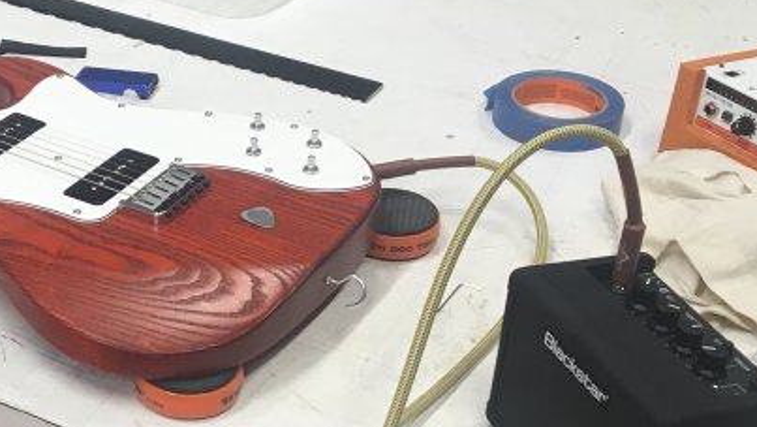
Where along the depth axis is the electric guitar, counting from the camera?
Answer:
roughly 1.90 m
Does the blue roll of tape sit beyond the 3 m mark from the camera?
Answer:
no
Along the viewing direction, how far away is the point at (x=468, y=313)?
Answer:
roughly 1.90 m
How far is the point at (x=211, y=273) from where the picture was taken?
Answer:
roughly 1.82 m
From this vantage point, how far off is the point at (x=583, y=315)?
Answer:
roughly 1.70 m
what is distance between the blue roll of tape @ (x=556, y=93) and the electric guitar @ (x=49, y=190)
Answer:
roughly 0.56 m
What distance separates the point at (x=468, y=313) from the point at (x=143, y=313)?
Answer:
roughly 0.30 m
